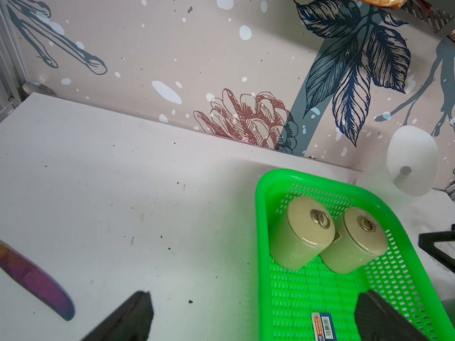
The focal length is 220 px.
The approach-axis offset between the TCP and the knife near (11, 264) is 11.8 cm.
The side offset from the fingertips to the knife near (11, 264) works out to 27.7 cm left.
